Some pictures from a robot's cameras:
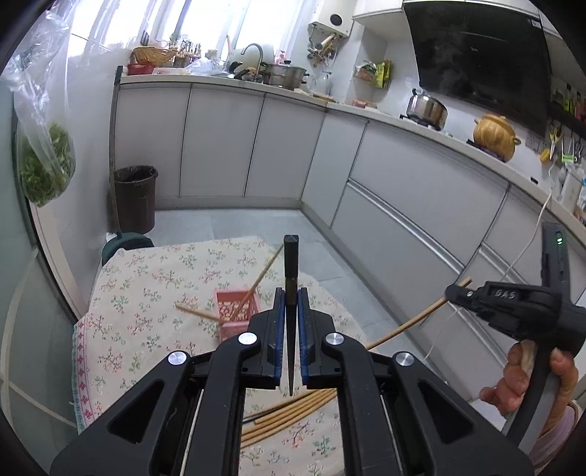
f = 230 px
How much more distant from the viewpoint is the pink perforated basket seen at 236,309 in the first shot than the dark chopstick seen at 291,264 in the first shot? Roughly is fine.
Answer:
28 centimetres
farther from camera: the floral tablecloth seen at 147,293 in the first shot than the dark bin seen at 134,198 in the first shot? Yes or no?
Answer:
No
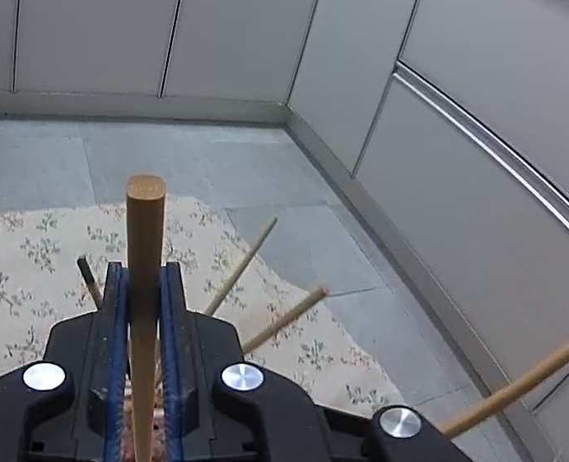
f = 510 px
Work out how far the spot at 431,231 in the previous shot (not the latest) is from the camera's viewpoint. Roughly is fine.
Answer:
73 centimetres
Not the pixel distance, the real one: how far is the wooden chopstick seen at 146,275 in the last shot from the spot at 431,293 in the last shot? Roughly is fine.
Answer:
106 centimetres
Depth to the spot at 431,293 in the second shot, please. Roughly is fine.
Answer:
110 centimetres
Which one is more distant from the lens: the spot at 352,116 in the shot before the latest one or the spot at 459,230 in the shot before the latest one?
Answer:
The spot at 352,116 in the shot before the latest one
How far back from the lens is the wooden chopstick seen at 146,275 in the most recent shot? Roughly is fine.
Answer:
11 centimetres
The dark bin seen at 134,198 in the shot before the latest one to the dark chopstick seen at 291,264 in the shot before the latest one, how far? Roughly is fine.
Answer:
104 centimetres
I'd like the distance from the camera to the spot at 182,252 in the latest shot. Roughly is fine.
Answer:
62 centimetres
